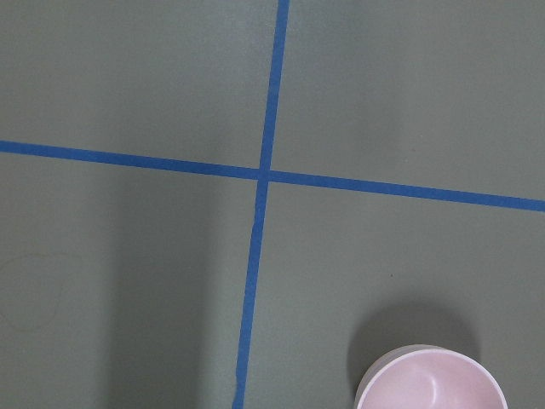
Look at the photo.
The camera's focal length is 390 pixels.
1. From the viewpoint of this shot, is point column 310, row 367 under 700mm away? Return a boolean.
true
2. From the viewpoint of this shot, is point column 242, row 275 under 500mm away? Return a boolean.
true
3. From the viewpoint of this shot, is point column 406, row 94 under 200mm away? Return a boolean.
false
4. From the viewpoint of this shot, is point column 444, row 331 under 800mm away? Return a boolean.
true
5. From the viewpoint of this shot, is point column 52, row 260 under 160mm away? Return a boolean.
false
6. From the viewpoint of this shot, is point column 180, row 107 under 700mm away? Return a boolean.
true
